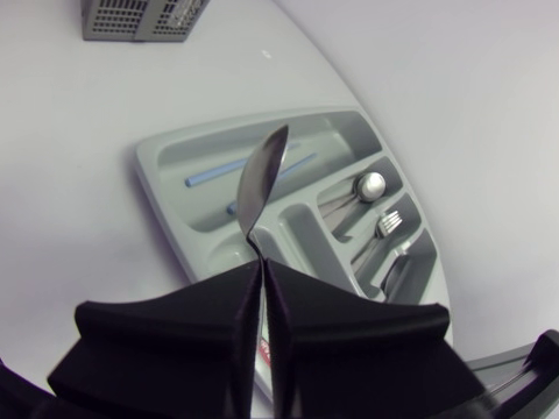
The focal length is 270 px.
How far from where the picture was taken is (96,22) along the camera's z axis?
0.166 meters

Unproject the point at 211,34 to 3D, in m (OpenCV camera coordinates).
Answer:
(-0.103, -0.270, 0.334)

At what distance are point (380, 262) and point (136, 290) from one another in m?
0.285

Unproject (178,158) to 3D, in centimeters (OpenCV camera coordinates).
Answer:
(-8.3, -4.2, 20.6)

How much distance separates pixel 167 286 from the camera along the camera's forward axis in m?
0.174

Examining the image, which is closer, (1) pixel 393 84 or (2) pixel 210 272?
(2) pixel 210 272

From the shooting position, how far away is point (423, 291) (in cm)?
31.0

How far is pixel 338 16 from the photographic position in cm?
54.6

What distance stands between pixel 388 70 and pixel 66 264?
0.681m

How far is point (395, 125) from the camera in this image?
1.895ft

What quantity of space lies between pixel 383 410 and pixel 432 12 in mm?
697

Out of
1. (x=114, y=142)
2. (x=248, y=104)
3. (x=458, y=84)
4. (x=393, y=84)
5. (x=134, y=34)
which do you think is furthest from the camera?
(x=393, y=84)

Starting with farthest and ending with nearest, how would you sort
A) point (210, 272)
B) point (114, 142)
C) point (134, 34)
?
point (134, 34) > point (114, 142) > point (210, 272)

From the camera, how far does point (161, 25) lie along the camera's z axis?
0.721 ft

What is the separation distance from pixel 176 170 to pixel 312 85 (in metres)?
0.359

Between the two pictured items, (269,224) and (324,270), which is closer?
(269,224)

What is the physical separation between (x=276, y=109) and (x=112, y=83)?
22.0 cm

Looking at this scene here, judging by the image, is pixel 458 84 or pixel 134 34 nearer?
pixel 134 34

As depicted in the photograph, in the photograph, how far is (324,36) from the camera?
0.592 meters

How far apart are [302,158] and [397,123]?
377 millimetres

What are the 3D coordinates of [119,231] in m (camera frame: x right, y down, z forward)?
(-0.115, 0.017, 0.166)

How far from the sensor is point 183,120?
24.1 centimetres

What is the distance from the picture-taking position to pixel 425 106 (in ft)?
1.687
